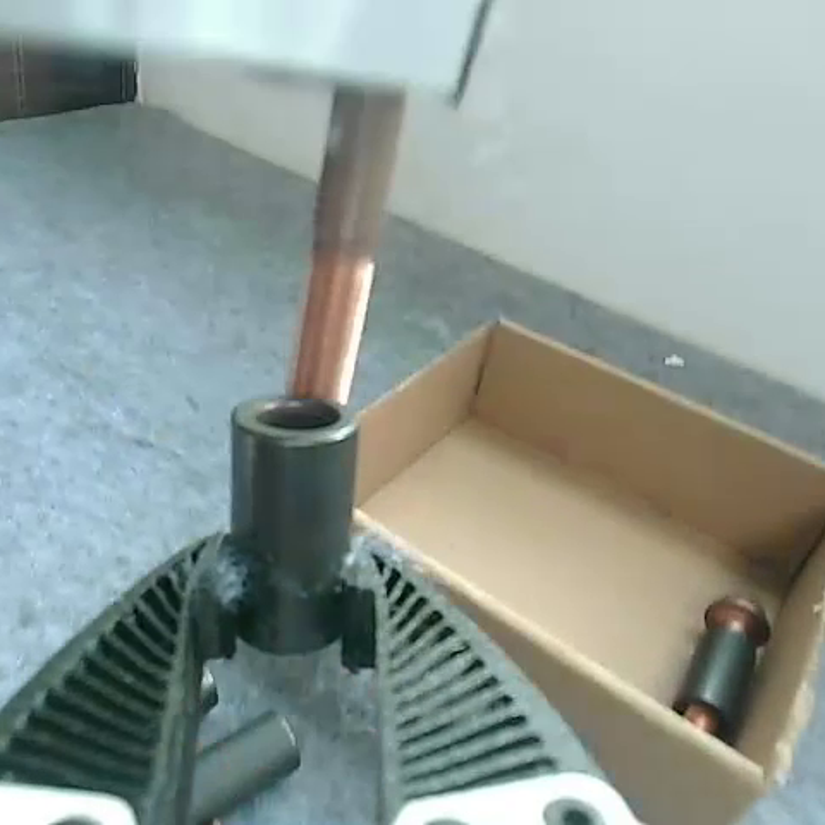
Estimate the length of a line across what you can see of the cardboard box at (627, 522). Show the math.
Actual size ≈ 18.1 cm
Opposite edges: (460, 346), (808, 712)
Size in pixels = √((808 - 460)² + (712 - 346)²) = 505 px
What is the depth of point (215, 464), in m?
0.33
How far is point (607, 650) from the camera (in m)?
0.27
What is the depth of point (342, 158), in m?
0.10
